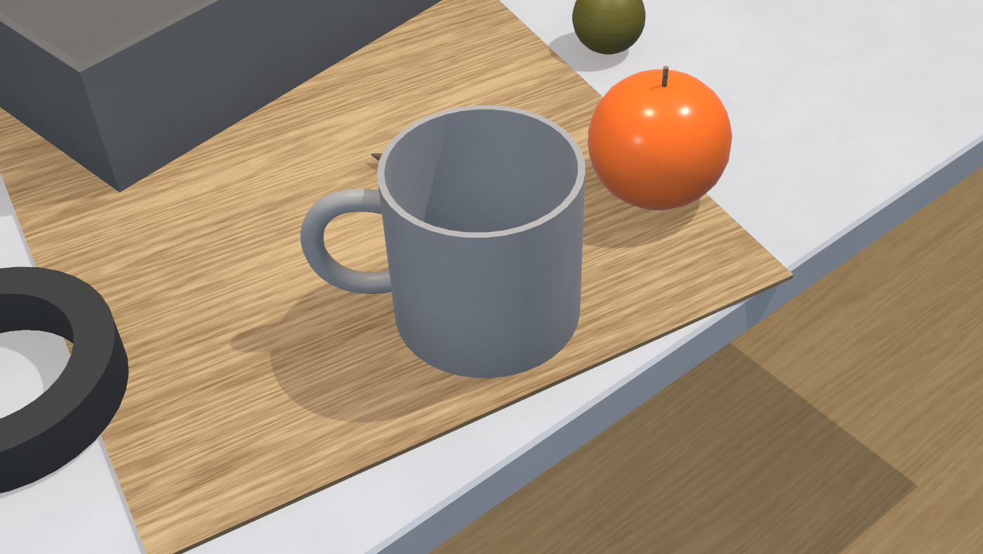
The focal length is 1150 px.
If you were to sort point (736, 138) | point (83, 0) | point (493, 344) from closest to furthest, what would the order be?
point (493, 344), point (736, 138), point (83, 0)

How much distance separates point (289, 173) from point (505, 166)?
14.1 centimetres

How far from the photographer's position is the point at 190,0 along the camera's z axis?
0.73 m

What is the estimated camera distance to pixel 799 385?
1487mm

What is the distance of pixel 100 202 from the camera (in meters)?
0.60

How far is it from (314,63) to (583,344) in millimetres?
259

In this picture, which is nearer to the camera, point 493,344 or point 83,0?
point 493,344

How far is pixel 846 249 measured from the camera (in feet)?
1.91

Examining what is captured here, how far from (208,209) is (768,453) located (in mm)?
987

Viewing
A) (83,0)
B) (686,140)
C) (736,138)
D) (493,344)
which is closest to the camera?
(493,344)

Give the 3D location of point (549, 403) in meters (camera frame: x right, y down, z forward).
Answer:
(0.025, 0.055, 0.496)

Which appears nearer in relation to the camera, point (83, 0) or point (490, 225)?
point (490, 225)

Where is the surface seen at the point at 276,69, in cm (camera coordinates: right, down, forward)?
(-12.1, -11.6, 64.7)

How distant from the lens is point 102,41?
700mm

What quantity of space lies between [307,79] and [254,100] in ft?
0.13

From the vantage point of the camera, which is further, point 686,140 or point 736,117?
point 736,117

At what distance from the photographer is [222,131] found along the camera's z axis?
2.090ft

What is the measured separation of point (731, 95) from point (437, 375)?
26.2cm

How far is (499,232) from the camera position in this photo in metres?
0.45

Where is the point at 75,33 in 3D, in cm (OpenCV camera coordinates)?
(-25.6, -15.0, 70.7)

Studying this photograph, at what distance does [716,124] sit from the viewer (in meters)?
0.54

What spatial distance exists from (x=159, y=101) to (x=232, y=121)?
0.05 meters

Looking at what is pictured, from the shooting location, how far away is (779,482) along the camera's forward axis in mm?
1381
